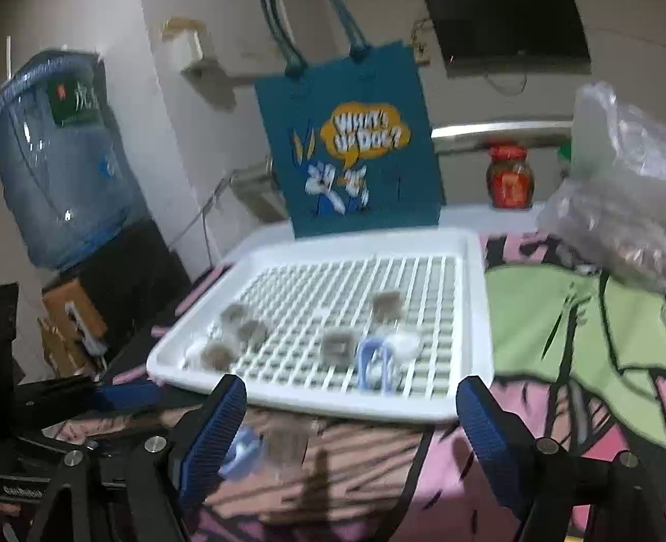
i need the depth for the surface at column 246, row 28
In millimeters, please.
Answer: I'd estimate 690 mm.
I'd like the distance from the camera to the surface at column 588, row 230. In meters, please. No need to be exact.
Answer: Maybe 0.27 m.
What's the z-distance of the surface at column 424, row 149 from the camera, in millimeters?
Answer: Looks like 431 mm.
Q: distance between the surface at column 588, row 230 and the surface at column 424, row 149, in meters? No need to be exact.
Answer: My estimate is 0.26 m.
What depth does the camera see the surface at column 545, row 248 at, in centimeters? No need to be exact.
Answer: 33 cm from the camera.
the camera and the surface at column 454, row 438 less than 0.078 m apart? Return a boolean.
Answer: False
